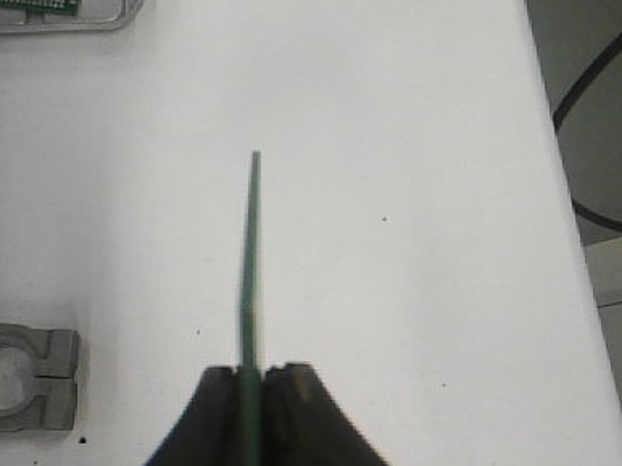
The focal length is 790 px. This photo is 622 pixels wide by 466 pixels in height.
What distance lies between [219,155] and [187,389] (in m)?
0.106

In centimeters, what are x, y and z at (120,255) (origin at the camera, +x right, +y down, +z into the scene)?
(-8.2, 1.0, 33.7)

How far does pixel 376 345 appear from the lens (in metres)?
0.334

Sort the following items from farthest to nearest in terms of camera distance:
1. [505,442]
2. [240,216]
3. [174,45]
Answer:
1. [174,45]
2. [240,216]
3. [505,442]

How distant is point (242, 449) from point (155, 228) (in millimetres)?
262

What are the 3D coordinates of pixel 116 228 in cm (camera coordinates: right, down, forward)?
(-8.5, -0.2, 34.1)

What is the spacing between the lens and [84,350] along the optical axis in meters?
0.320

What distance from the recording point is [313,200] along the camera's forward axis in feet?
1.163

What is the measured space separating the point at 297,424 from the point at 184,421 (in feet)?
0.044

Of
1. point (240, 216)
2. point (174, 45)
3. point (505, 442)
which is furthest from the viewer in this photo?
point (174, 45)

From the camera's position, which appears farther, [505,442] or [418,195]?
[418,195]

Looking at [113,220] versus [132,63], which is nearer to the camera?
[113,220]

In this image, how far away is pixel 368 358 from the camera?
0.332 metres

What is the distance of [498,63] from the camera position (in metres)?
0.388

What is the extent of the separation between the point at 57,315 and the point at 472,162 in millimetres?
196

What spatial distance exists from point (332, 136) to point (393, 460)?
5.69 inches

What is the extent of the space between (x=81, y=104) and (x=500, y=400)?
22.4 centimetres

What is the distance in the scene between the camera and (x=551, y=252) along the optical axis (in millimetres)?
357

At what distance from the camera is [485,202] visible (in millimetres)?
362

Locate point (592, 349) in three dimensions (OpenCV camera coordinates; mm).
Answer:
(117, 49, 344)

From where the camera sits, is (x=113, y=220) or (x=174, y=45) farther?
(x=174, y=45)

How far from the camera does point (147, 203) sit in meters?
0.346

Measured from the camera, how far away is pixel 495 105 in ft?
1.247
